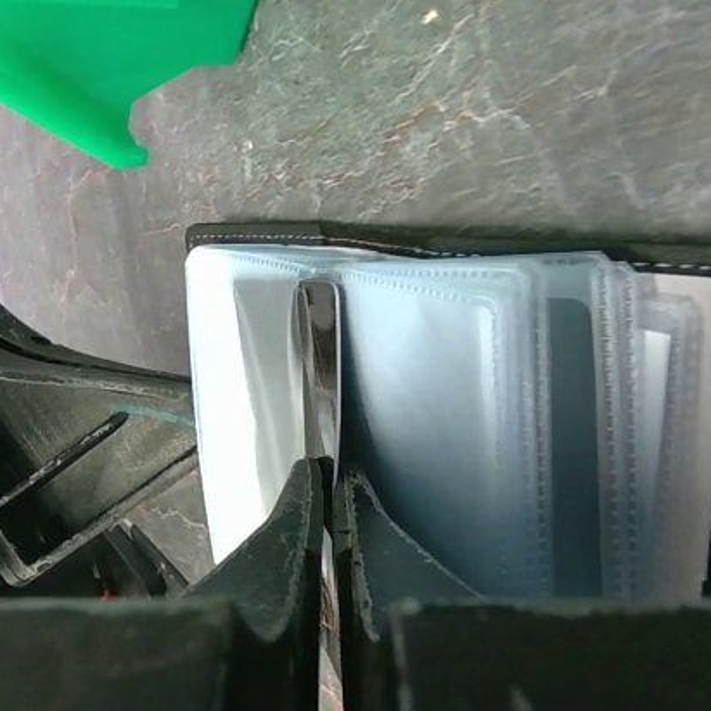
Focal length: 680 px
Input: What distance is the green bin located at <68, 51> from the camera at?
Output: 13.7cm
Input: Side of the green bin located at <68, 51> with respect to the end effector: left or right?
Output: left
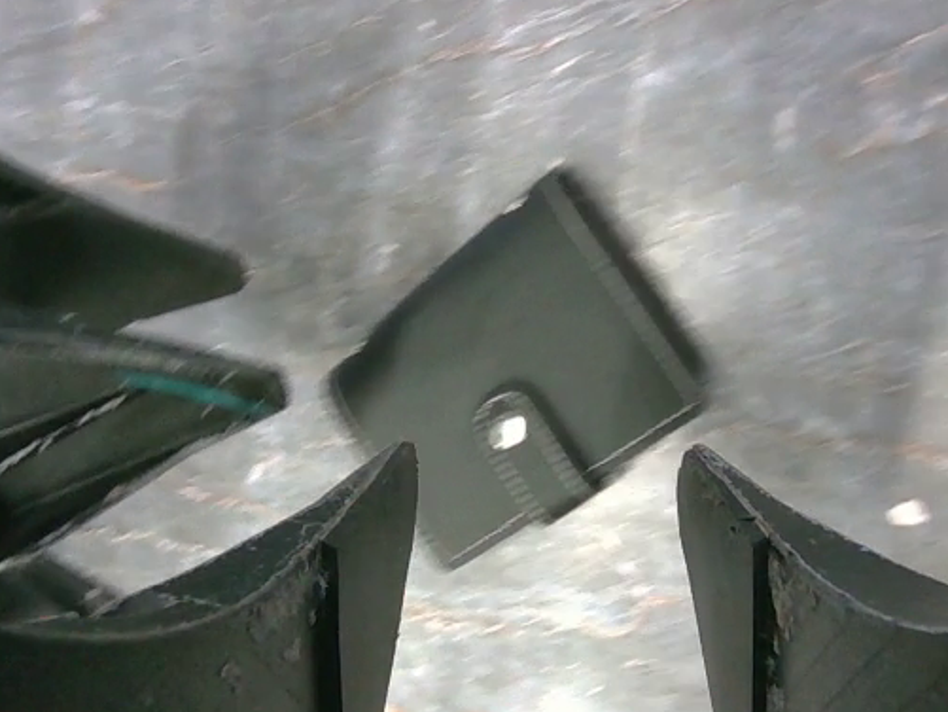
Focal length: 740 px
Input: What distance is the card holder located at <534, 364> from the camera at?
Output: 22.1cm
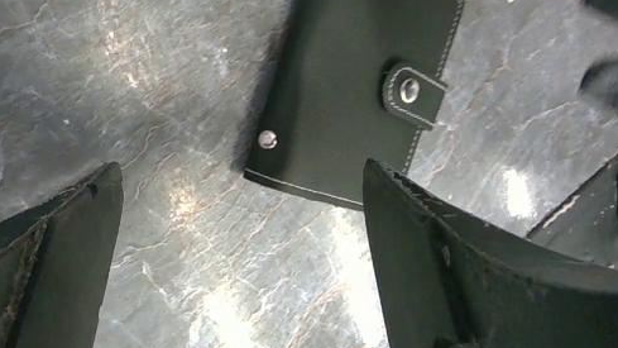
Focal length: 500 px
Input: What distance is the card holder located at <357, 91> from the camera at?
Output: 19.5cm
